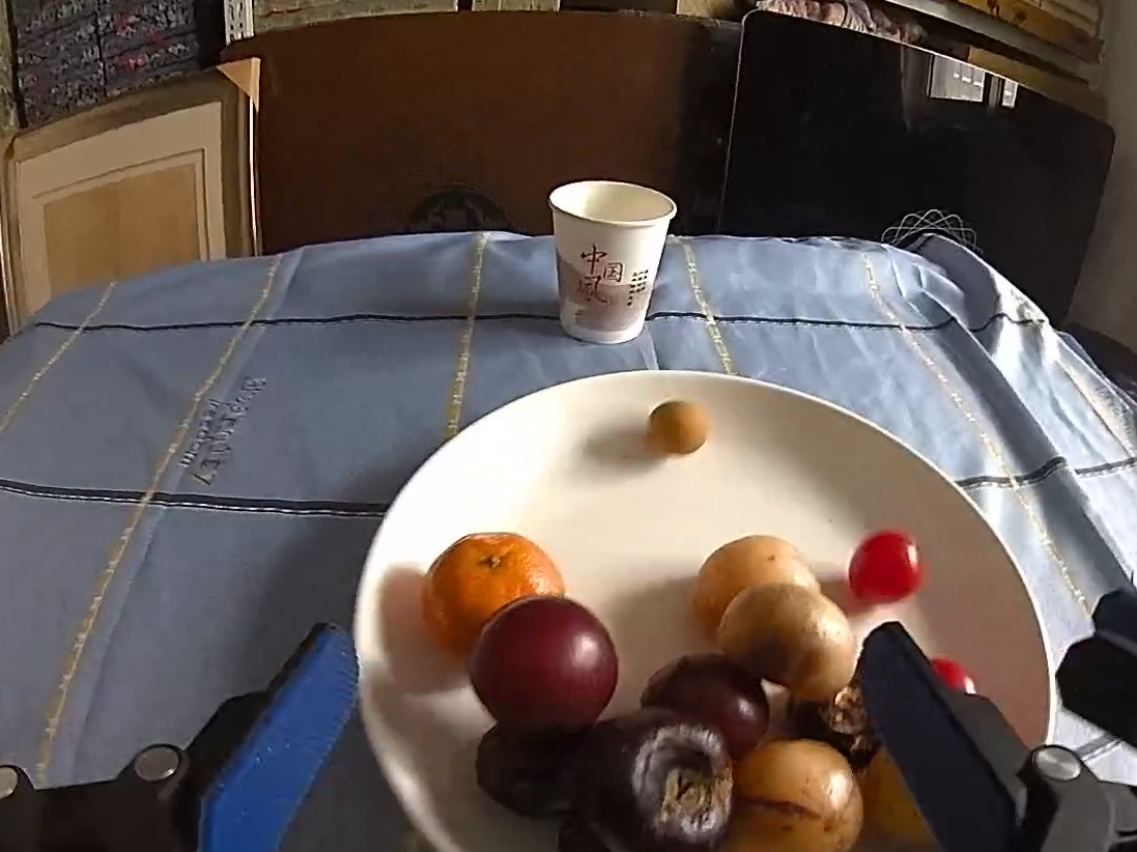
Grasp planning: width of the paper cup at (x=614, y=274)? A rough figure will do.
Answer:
roughly 0.06 m
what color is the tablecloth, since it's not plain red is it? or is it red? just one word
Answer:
blue
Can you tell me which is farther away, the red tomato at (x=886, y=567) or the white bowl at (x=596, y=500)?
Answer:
the white bowl
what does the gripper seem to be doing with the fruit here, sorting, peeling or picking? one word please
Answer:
picking
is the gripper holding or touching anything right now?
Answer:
it doesn't look like it's holding anything, the jaws are wide open.
